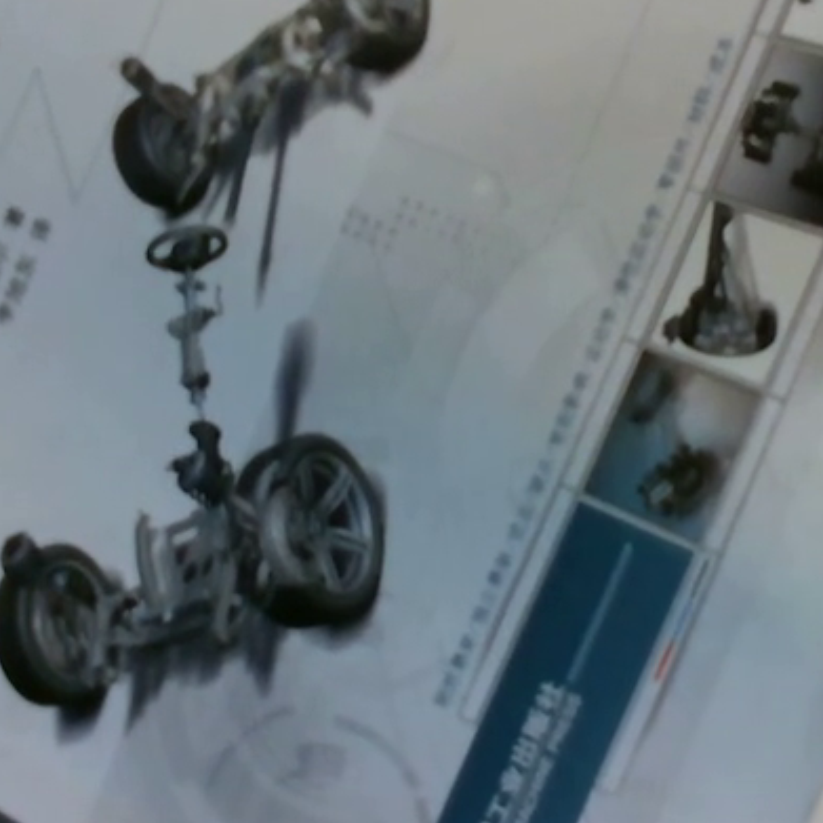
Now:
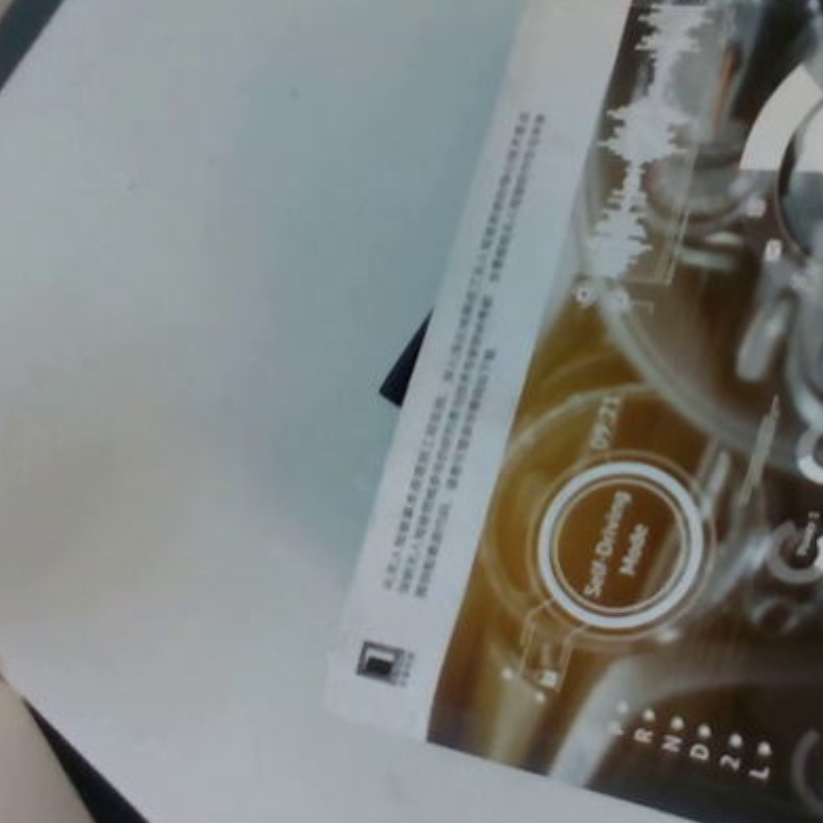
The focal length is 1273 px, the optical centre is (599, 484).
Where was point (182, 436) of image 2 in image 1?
out of view
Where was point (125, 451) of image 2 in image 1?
out of view
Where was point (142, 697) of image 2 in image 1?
out of view
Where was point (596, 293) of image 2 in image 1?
out of view
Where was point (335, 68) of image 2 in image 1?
out of view
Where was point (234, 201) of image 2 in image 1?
out of view
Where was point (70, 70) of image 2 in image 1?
out of view
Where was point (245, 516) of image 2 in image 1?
out of view
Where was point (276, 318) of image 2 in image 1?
out of view
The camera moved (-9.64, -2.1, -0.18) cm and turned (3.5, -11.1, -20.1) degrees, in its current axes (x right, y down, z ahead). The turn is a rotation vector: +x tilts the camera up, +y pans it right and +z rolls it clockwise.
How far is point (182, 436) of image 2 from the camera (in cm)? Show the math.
Match in image 1: out of view, so can't triangulate
Estimated depth ~ 47.8 cm
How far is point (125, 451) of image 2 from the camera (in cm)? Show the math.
Match in image 1: out of view, so can't triangulate
Estimated depth ~ 48.7 cm
